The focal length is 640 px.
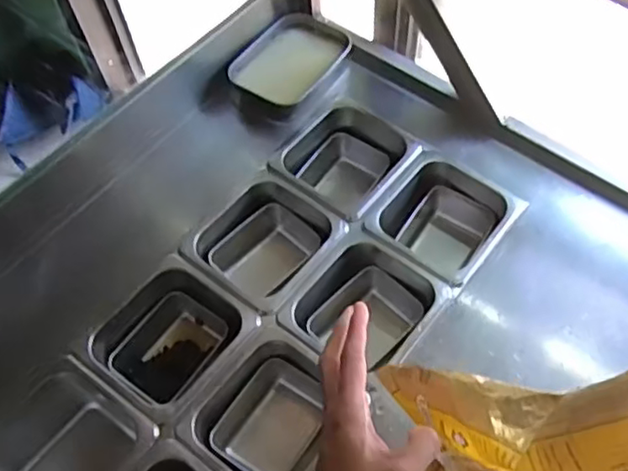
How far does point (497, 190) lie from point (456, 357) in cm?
25.9

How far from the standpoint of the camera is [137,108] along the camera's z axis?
3.264 ft

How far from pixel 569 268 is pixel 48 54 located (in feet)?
5.17

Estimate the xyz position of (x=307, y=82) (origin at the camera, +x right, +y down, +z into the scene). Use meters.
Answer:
(-0.007, -0.223, 0.954)

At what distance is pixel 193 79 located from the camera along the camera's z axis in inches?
40.11

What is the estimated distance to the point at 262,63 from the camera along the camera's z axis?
95.8 cm

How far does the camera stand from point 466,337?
0.76 metres

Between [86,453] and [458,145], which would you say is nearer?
[86,453]

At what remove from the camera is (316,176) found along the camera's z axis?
3.276 feet

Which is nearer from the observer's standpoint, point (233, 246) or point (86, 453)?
point (86, 453)

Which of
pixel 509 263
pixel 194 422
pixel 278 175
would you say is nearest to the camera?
pixel 194 422

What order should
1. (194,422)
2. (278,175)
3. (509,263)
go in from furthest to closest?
(278,175) → (509,263) → (194,422)

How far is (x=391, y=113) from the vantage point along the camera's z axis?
1094mm

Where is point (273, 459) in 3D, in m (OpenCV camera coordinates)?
(-0.054, 0.303, 0.849)

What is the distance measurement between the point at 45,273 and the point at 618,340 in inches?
28.38

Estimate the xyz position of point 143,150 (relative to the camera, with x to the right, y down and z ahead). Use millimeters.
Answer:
(-257, -127, 1011)

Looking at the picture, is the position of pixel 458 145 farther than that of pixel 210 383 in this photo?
Yes

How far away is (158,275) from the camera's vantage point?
2.756ft

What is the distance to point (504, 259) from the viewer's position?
2.682ft

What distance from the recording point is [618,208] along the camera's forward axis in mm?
859

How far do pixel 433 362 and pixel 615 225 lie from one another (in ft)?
1.10

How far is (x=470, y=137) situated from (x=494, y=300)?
28.1 cm

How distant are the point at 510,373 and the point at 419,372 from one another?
10.45 inches
